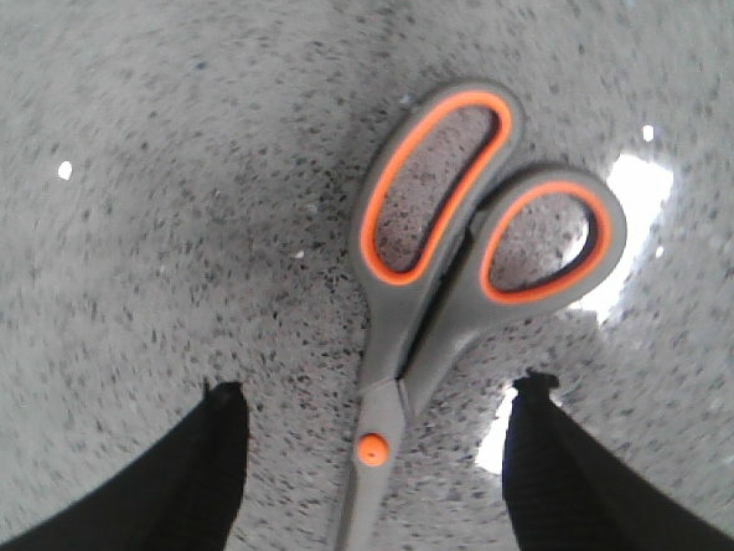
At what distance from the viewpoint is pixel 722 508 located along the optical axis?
0.632 feet

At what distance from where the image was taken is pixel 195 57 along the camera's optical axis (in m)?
0.204

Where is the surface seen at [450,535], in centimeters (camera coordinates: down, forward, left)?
(8.6, 20.7, -2.8)

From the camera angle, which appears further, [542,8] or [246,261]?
[246,261]

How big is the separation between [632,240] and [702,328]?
34 millimetres

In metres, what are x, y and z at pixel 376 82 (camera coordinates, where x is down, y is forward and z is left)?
(-0.062, 0.196, -0.003)

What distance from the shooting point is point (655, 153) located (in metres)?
0.185

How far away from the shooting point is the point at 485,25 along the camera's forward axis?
189mm

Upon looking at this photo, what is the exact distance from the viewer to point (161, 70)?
0.206 m

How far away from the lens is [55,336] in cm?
22.1

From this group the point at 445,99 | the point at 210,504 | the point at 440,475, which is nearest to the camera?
the point at 210,504

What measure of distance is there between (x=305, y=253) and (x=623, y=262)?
0.102 metres

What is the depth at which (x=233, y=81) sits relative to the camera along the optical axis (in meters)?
0.203

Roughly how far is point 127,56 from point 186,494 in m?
0.171

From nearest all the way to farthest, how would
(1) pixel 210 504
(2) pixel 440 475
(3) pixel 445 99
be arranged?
(1) pixel 210 504
(3) pixel 445 99
(2) pixel 440 475

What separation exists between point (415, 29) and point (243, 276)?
3.88 inches

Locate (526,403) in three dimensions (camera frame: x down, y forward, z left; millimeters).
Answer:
(22, 107, -28)

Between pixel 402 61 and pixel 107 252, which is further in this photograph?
pixel 107 252

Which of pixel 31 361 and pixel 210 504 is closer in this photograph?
pixel 210 504

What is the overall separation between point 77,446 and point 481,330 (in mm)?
149

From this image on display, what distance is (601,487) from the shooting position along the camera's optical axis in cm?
8.1

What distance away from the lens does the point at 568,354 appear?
19.5 centimetres

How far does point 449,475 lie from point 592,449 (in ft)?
0.397
